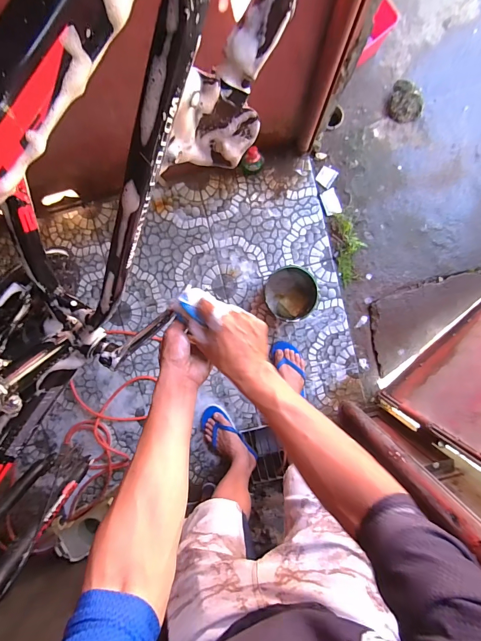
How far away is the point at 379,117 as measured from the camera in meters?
1.200

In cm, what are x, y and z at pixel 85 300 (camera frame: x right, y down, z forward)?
(-57.7, -7.4, 122.2)

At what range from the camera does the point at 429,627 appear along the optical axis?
231 millimetres

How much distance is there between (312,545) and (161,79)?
0.652 metres

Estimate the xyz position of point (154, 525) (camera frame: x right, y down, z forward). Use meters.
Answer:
(-0.092, 0.218, 0.348)

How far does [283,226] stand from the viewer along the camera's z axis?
3.884 ft

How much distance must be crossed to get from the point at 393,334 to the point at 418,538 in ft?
3.408

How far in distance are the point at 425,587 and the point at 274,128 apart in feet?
3.724

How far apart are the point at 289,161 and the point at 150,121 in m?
1.066

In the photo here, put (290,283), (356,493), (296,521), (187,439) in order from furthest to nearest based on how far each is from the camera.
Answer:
(290,283) → (296,521) → (187,439) → (356,493)

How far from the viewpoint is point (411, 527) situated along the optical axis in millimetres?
305

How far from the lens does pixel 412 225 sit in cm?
122.5

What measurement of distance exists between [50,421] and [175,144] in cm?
133.8

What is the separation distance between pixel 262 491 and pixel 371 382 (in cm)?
60.3

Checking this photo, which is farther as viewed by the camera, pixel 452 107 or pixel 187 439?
pixel 452 107

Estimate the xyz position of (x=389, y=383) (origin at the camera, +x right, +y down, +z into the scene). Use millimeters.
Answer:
(553, 233, 1214)

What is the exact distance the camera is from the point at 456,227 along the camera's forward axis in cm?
121.8

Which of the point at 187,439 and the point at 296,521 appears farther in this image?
the point at 296,521

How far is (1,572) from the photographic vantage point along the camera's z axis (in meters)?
0.607

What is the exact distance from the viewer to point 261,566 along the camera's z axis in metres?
0.542

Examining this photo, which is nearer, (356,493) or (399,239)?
(356,493)

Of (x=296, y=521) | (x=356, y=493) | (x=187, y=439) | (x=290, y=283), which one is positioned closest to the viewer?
(x=356, y=493)

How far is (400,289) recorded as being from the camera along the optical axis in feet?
4.031
